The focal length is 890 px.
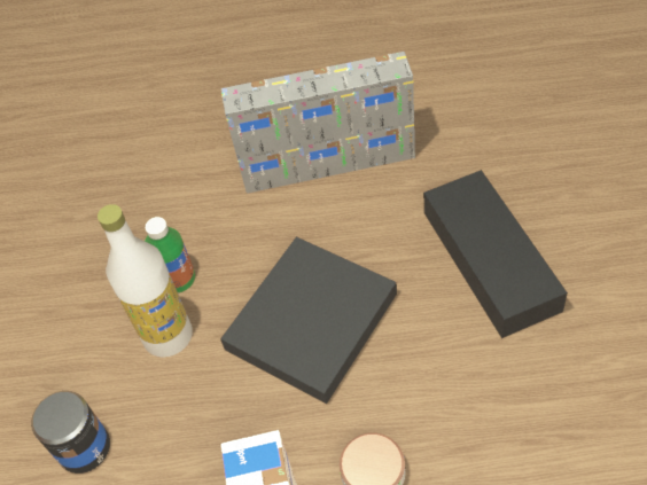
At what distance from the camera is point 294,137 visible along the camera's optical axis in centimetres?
139.3

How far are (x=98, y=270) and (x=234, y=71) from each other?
0.470 m

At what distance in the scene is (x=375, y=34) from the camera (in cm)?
167.4

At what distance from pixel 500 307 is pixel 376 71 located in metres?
0.400

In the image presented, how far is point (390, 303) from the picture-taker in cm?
133.2

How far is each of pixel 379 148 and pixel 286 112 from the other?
0.187m

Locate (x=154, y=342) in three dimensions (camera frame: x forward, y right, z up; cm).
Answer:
(128.5, -24.2, -14.2)

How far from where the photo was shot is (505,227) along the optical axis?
1327 millimetres

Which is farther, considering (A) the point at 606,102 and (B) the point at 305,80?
(A) the point at 606,102

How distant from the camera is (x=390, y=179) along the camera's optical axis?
1.471m

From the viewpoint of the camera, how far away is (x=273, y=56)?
166.7cm

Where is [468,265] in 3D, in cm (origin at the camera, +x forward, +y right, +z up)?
(130.1, 21.2, -3.3)

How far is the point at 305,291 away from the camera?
1.320 m

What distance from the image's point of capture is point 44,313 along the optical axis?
1.386 m

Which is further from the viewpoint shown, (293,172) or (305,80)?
(293,172)

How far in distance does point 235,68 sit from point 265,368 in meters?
0.637
